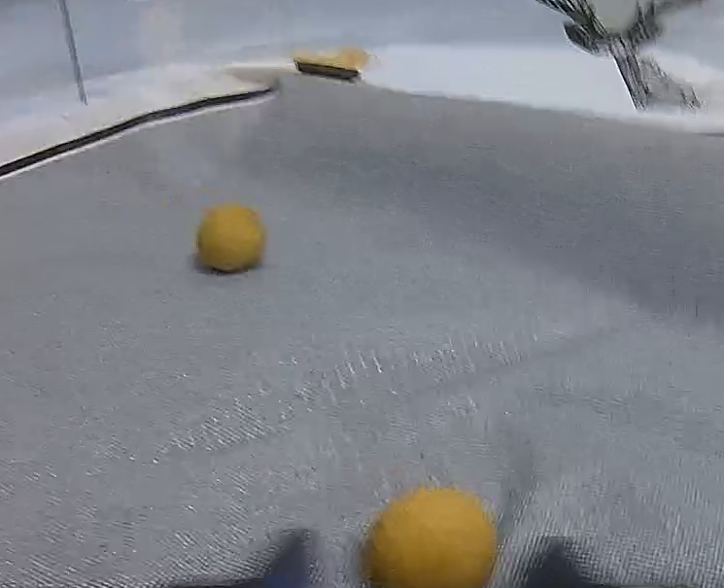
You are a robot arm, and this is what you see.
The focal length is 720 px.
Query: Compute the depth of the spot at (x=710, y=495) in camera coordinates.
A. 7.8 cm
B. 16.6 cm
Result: B
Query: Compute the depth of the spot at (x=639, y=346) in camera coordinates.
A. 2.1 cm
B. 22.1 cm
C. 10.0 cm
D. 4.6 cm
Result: B
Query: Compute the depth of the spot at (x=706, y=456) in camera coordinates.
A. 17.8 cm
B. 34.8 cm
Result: A
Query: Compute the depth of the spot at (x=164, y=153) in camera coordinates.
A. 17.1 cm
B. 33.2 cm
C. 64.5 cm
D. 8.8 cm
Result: B
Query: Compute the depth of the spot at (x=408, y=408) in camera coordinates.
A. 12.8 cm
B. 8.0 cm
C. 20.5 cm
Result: C
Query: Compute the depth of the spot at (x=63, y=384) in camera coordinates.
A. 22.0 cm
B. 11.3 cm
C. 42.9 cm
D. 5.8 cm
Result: A
